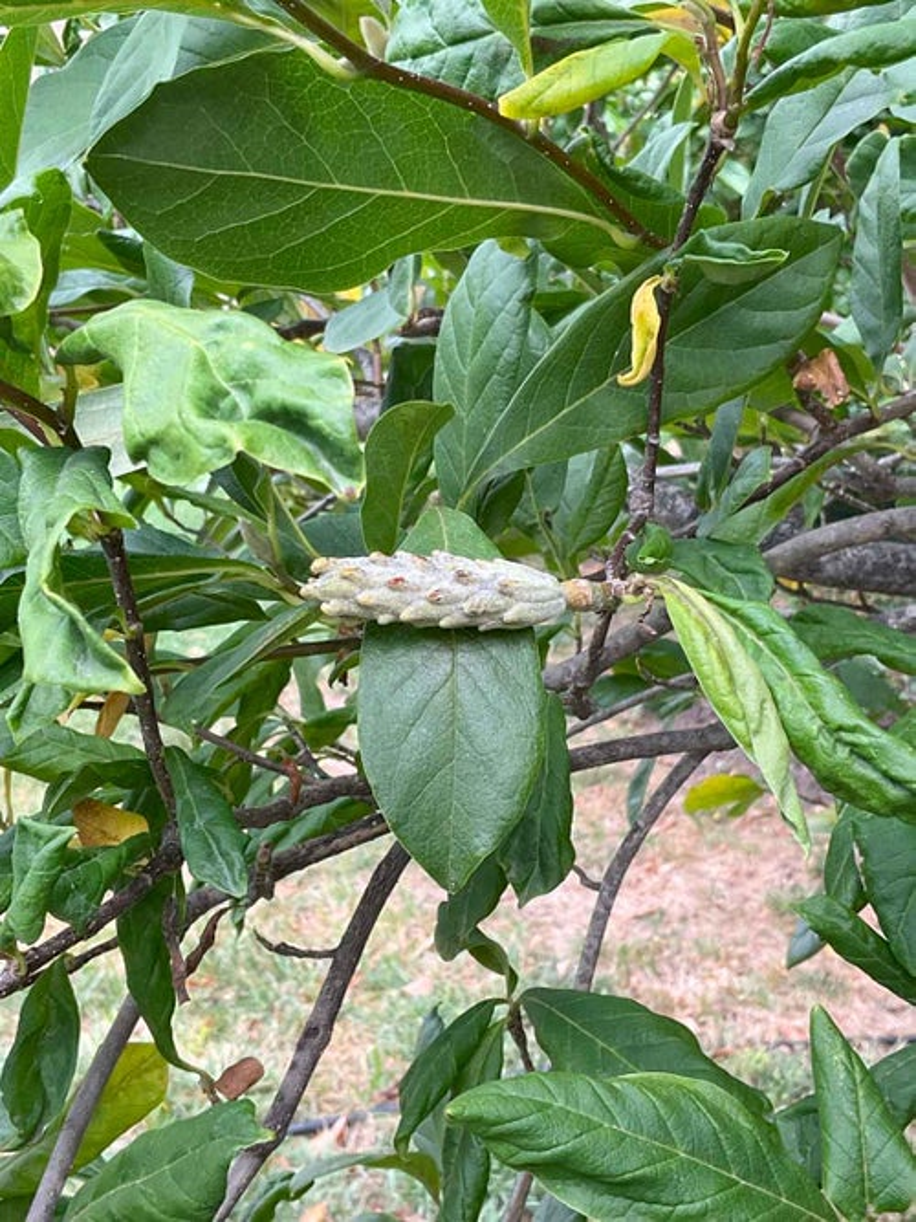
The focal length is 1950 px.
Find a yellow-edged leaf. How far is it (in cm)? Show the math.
Position in the image: (105, 823)
Endpoints: (74, 819), (149, 829)
Size in the image = √((149 − 74)² + (829 − 819)²) = 76 px
True size ≈ 2.3 cm
Distance = focal length × true size / size in the image = 1950 × 2.3 / 76 = 59.0 cm
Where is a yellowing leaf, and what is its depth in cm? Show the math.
Position in the image: (596, 74)
Endpoints: (501, 109), (691, 39)
Size in the image = √((691 − 501)² + (109 − 39)²) = 202 px
True size ≈ 4.7 cm
Distance = focal length × true size / size in the image = 1950 × 4.7 / 202 = 45.4 cm
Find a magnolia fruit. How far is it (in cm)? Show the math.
Position in the image: (446, 592)
Endpoints: (306, 585), (618, 596)
Size in the image = √((618 − 306)² + (596 − 585)²) = 312 px
True size ≈ 7.7 cm
Distance = focal length × true size / size in the image = 1950 × 7.7 / 312 = 48.1 cm
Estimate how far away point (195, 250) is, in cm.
49.6
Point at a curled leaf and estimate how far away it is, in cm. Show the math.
Position in the image: (642, 332)
Endpoints: (634, 385), (651, 277)
Size in the image = √((651 − 634)² + (385 − 277)²) = 109 px
True size ≈ 2.7 cm
Distance = focal length × true size / size in the image = 1950 × 2.7 / 109 = 48.3 cm
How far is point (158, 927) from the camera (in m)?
0.619
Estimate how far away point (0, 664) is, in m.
0.541
